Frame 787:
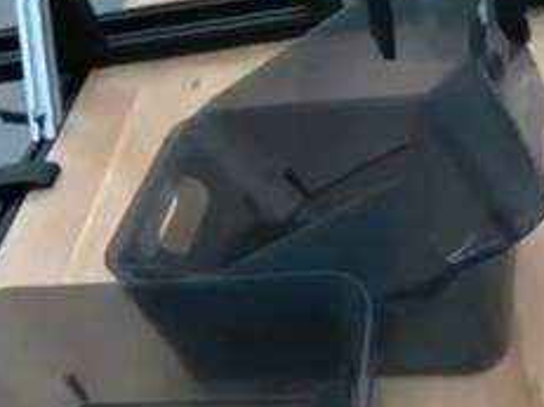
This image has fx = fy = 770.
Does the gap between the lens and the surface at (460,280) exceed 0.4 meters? no
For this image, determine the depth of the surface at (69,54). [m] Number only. 0.722
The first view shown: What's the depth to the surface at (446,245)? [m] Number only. 0.308
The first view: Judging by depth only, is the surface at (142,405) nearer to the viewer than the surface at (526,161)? no
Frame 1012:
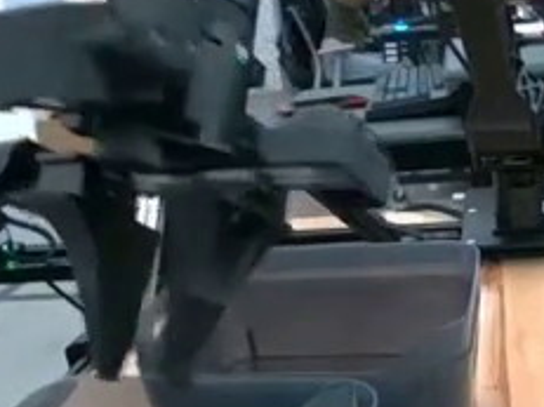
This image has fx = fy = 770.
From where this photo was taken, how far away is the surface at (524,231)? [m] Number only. 0.754
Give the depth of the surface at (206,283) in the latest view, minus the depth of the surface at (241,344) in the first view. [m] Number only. -0.068
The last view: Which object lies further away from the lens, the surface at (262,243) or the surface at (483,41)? surface at (483,41)
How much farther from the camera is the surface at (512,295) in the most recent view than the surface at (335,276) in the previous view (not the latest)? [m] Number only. 0.340
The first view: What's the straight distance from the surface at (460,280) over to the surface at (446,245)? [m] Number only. 0.026
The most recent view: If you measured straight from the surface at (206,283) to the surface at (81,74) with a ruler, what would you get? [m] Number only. 0.088
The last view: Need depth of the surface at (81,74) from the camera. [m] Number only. 0.265
